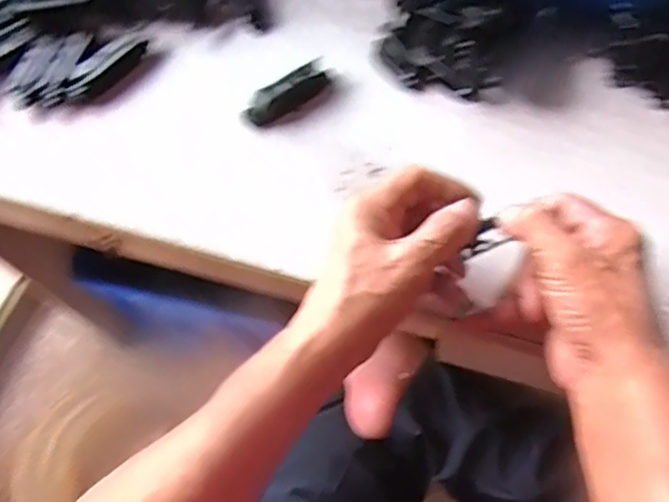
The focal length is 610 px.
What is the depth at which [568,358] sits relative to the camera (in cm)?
33.1

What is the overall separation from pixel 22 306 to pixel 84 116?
34.43 inches

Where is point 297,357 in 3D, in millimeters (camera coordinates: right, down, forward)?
(-20, 57, 328)

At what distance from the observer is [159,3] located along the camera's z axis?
0.52m

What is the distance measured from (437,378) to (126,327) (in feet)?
2.28

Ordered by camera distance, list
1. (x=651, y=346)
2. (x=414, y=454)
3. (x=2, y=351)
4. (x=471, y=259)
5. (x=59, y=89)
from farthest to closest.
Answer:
(x=2, y=351)
(x=414, y=454)
(x=59, y=89)
(x=471, y=259)
(x=651, y=346)

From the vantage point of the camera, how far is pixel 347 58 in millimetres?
497

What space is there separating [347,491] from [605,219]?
0.34 metres

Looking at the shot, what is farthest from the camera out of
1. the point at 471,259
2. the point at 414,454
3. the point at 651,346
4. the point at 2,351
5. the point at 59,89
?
the point at 2,351

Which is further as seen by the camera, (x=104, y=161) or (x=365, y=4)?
(x=104, y=161)

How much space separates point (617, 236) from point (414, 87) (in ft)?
0.70

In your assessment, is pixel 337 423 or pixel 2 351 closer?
pixel 337 423

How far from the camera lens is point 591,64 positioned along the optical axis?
47.1cm

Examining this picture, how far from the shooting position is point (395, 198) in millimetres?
352

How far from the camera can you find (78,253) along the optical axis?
89.8 centimetres

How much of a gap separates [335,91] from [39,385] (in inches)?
39.85

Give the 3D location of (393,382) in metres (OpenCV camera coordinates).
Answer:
(0.055, 0.123, 0.567)

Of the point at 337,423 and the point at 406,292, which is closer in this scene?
the point at 406,292

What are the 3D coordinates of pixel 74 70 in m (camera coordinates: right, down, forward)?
(-0.211, -0.146, 0.502)

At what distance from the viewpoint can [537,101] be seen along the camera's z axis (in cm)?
47.2

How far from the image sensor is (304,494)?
0.53 meters

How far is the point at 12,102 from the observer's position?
0.50m

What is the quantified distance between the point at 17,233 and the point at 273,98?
54.0cm
